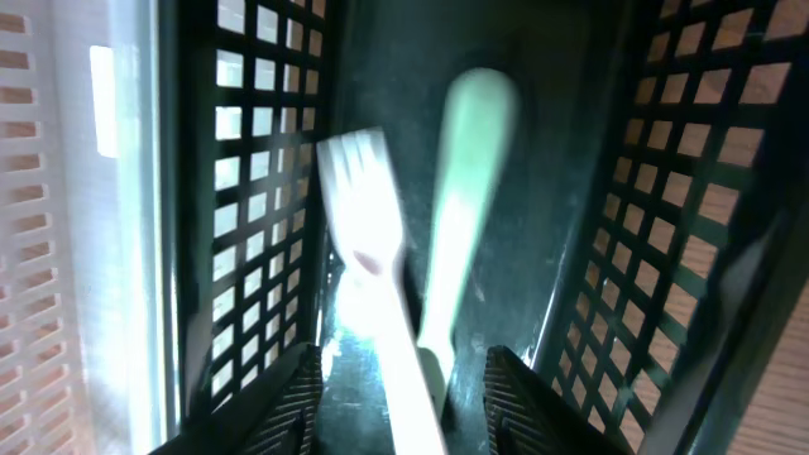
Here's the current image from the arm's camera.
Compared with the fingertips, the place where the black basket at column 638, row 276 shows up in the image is higher.
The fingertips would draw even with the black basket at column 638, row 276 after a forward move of 0.029 m.
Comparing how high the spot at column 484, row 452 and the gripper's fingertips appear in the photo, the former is lower.
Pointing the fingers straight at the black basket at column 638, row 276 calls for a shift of 0.068 m right and 0.009 m up.
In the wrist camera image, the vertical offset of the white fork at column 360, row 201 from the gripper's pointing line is 0.014 m up.
